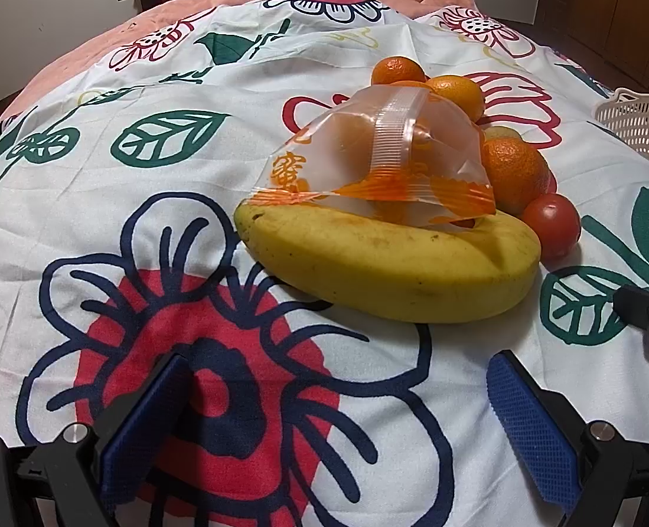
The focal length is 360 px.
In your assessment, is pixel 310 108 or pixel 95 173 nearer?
pixel 95 173

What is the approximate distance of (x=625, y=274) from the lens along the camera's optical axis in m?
0.121

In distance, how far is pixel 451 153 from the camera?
0.105 metres

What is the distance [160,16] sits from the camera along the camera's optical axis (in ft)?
2.763

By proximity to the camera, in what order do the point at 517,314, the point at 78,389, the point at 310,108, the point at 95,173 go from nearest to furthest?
the point at 78,389 → the point at 517,314 → the point at 95,173 → the point at 310,108

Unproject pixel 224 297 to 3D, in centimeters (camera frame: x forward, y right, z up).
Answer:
(12.3, -3.5, -1.2)

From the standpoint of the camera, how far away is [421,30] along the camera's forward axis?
12.48 inches

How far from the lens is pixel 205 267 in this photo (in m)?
0.125

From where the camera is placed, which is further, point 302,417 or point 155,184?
point 155,184

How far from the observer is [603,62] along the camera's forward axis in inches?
56.28

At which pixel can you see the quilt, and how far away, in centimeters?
[45, 198], 12.7 centimeters

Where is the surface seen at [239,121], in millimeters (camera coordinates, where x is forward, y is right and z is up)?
(171, -43, 72)

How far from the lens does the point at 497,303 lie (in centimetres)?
10.6

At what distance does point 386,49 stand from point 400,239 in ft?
0.839

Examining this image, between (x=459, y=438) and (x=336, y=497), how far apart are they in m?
0.037

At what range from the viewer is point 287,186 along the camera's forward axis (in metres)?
0.123

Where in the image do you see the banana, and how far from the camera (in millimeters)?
[387, 263], 99 millimeters

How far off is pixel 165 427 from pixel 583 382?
0.135m

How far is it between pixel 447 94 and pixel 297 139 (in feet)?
0.431
